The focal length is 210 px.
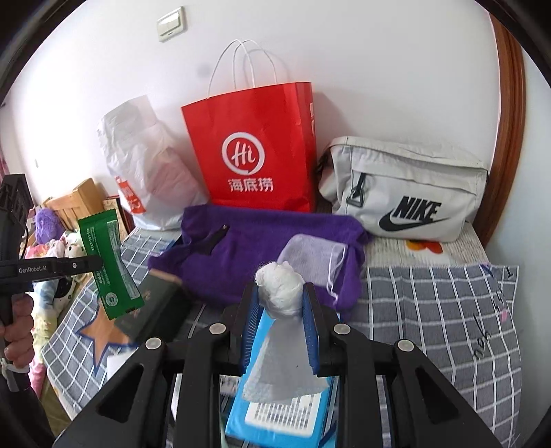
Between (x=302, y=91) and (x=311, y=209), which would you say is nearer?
(x=302, y=91)

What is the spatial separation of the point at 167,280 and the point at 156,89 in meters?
0.506

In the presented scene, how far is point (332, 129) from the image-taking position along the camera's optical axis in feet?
1.329

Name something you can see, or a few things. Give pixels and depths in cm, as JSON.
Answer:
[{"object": "red paper bag", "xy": [255, 148], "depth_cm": 35.3}, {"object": "grey Nike bag", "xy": [403, 196], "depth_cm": 31.5}, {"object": "purple towel", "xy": [248, 248], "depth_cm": 39.6}, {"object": "sheer pouch", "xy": [310, 257], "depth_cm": 34.5}, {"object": "blue box", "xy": [275, 414], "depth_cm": 14.4}, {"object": "white tissue wad", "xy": [277, 288], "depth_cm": 11.7}]

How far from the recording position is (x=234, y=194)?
436 mm

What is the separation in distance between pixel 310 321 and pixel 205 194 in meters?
0.466

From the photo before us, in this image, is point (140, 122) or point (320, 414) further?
point (140, 122)

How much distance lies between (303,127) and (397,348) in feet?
1.120

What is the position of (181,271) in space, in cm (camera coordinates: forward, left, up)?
(36.8, 18.7, -7.0)

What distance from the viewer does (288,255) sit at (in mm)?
361

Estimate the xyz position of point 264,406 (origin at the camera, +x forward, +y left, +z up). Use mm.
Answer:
(151, 15, -162)

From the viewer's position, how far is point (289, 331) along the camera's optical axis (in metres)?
0.125

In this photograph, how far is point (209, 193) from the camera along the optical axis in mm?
462

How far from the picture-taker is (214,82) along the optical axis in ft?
1.245

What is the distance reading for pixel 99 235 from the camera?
0.182 meters

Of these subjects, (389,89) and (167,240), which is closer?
(389,89)

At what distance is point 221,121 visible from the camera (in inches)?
13.01

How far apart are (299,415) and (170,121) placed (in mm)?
649
